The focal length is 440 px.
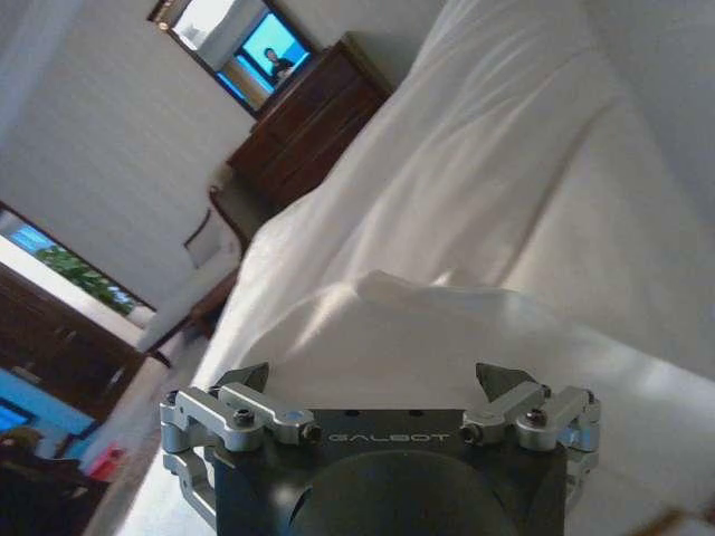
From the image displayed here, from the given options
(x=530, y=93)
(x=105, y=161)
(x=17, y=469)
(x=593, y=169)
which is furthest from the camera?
(x=105, y=161)

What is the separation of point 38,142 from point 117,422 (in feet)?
8.140

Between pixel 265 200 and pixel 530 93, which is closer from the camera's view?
pixel 530 93

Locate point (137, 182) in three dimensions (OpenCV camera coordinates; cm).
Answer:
(-179.7, -74.7, 364.5)

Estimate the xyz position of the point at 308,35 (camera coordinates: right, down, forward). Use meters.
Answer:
(-0.297, -1.614, 2.961)

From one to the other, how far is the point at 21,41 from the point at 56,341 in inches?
105.38

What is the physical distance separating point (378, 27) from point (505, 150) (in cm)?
290.7

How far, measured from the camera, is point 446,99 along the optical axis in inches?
21.02

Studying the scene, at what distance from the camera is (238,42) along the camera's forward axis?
117.67 inches

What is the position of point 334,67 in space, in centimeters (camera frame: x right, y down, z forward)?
(-10.8, -123.8, 263.9)

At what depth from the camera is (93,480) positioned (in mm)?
3011

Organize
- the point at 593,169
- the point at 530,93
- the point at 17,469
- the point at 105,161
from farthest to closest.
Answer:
1. the point at 105,161
2. the point at 17,469
3. the point at 530,93
4. the point at 593,169

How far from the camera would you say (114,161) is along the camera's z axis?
3.547 metres

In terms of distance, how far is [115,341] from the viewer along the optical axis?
4689 millimetres

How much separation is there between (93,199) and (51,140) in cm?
54.1

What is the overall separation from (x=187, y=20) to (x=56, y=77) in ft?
3.747

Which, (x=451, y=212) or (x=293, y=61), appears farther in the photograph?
(x=293, y=61)

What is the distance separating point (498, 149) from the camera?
43.4 centimetres

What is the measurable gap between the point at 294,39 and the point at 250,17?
31.5 cm

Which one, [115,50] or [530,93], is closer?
[530,93]

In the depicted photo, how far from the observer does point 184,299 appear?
3.527 meters

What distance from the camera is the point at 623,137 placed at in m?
0.439

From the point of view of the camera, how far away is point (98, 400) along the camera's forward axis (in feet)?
14.185
